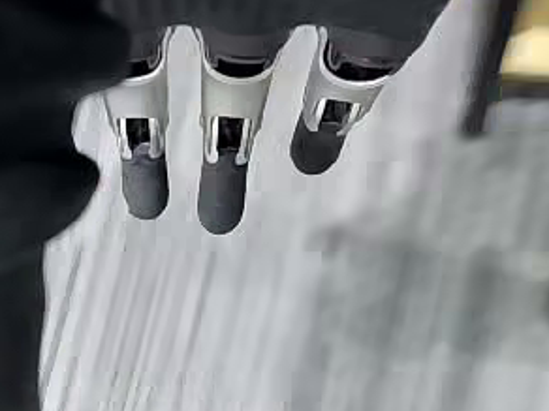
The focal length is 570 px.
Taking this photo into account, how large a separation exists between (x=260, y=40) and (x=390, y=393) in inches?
17.56

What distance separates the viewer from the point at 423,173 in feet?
1.745

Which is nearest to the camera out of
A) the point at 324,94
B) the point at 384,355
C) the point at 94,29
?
the point at 94,29

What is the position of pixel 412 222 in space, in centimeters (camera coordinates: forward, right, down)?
(52.6, 11.9, 1.7)

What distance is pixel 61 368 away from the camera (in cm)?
53.9

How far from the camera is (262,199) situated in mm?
540

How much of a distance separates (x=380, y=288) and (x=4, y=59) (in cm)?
49.5

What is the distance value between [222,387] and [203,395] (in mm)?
20

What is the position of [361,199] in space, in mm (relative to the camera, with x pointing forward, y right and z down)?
(533, 77, -3)

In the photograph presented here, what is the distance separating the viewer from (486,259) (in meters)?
0.515

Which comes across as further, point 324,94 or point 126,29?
point 324,94

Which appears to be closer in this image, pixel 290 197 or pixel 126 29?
pixel 126 29

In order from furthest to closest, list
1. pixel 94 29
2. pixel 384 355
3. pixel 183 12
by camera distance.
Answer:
pixel 384 355 > pixel 183 12 > pixel 94 29

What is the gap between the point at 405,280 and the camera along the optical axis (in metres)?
0.518

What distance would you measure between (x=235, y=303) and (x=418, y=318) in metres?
0.160

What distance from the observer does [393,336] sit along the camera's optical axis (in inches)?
20.12

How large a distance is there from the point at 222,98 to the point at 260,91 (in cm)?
1.0

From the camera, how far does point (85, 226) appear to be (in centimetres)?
55.9

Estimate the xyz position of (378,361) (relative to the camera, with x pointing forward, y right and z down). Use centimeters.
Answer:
(50.8, 9.0, 13.8)

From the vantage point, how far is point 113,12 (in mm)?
62

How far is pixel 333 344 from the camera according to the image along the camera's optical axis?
0.513 m

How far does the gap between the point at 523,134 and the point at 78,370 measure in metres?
0.463

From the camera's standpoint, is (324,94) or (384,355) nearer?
(324,94)
